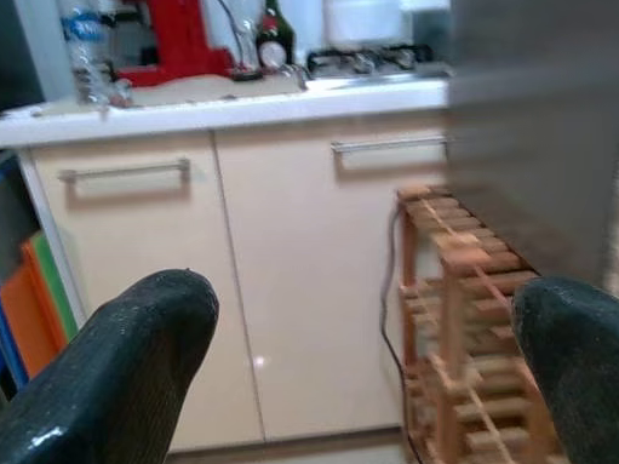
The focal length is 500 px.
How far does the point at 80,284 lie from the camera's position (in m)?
0.85

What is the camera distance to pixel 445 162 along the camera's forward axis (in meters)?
0.80

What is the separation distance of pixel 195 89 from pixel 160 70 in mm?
185

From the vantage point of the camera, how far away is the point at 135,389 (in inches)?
2.65

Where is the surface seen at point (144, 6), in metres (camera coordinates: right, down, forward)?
(-0.343, -0.469, 1.048)

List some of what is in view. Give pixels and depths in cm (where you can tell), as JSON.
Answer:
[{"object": "red machine", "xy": [164, 17], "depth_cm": 102.5}, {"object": "white appliance", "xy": [364, 4], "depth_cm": 98.8}, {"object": "dark bottle", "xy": [273, 43], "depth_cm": 111.9}, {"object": "clear water bottle", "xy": [79, 29]}]

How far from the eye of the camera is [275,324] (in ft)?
2.94

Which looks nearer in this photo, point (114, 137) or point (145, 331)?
point (145, 331)

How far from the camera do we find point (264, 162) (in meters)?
0.80

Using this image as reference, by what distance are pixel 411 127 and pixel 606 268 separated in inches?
17.93

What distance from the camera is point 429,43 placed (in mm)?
1051

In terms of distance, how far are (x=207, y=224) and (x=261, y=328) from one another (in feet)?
0.72

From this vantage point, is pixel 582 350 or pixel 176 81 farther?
pixel 176 81

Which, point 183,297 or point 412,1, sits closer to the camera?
point 183,297

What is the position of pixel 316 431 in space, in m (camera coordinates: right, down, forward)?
(0.015, 0.409, 0.988)

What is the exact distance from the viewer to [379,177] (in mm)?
812

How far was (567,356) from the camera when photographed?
0.267 feet

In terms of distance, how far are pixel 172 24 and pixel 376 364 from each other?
2.626 ft
